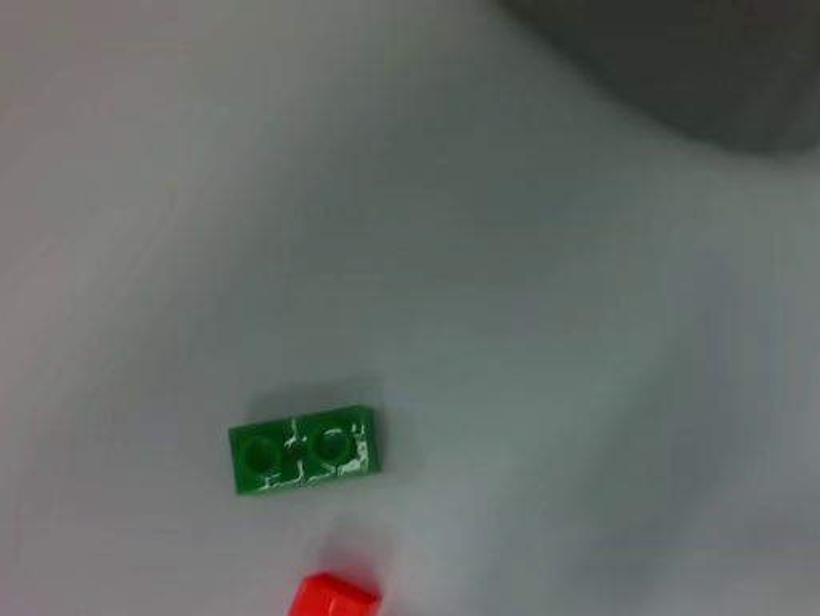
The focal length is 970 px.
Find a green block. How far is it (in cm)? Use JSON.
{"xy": [303, 452], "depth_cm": 21.7}
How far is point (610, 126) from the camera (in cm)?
22.6
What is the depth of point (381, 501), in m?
0.223
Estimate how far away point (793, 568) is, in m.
0.213
